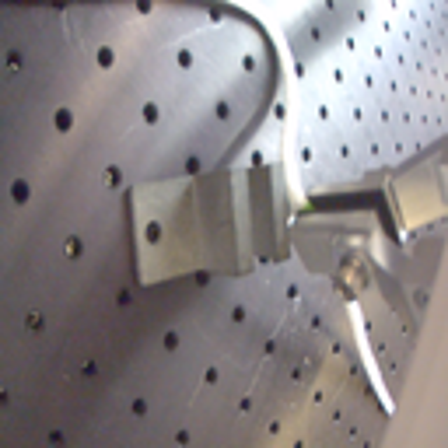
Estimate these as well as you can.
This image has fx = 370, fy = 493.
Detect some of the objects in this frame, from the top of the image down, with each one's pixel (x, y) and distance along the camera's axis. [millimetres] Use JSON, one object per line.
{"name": "metal bracket", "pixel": [218, 222], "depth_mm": 135}
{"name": "white cable", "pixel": [365, 351], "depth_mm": 210}

